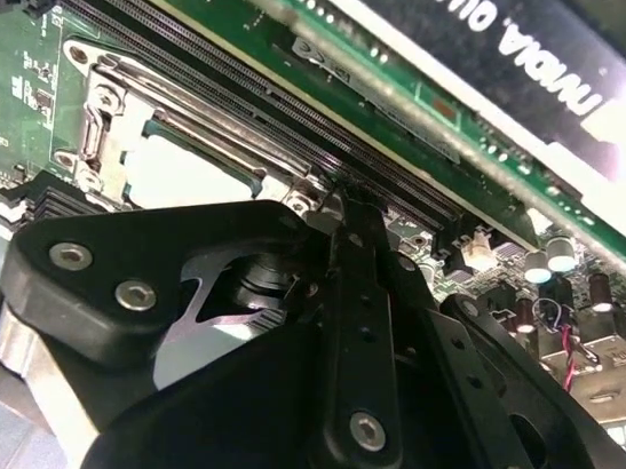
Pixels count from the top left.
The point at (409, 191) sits 14.4 cm from the camera.
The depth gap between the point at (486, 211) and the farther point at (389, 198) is 4.6 cm.
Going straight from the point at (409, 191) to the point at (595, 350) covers 9.2 cm.
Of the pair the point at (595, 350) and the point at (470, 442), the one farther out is the point at (595, 350).
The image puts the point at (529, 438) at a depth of 8.8 cm.
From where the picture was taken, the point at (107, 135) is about 15.3 cm away.
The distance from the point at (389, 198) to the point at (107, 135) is 9.7 cm.
